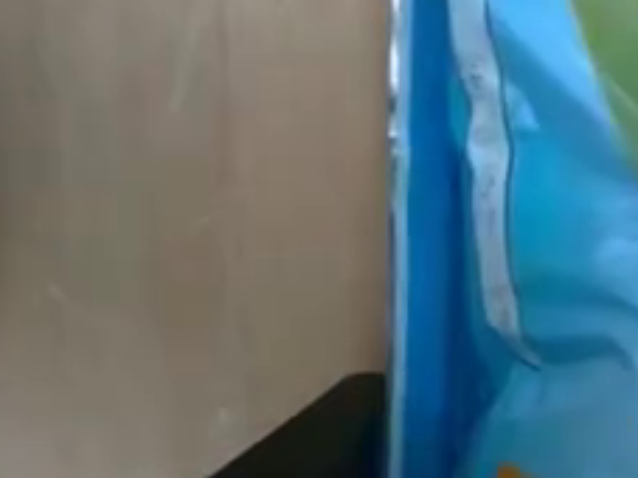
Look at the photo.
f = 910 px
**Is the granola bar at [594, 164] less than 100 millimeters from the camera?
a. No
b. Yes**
b

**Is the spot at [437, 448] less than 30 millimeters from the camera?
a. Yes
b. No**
b

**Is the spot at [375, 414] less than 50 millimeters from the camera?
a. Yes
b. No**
b

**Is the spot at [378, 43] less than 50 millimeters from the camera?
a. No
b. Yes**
a

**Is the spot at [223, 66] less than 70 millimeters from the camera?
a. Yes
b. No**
b

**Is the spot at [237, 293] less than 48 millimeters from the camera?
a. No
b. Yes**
a

